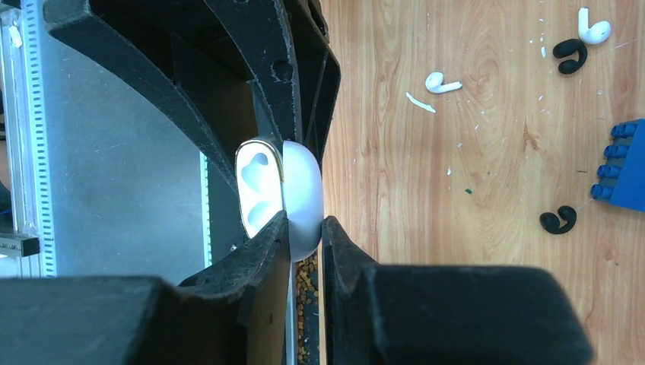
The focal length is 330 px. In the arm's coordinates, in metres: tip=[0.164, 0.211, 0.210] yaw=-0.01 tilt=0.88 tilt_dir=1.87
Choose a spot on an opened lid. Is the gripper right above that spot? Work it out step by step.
Opened lid: at (303, 198)
Spot straight below the gripper: (306, 220)
Gap right in the image ~ 0.000 m
Gap up in the image ~ 0.010 m
Image right, in the arm's axes = (cos(yaw), sin(yaw)) = (cos(-0.01), sin(-0.01)) = (1.000, -0.010)
Image up, in the arm's axes = (-sin(yaw), cos(yaw)) = (0.010, 1.000)
Move = gap right * image right + gap up * image up = 0.000 * (1.000, -0.010) + 0.010 * (0.010, 1.000) = (0.000, 0.010) m
New position = tip + move = (0.164, 0.211) + (0.000, 0.010) = (0.164, 0.221) m
Distance to move = sqrt(0.000**2 + 0.010**2) = 0.010 m
Lined up (within 0.02 m)? 0.010 < 0.02, so yes
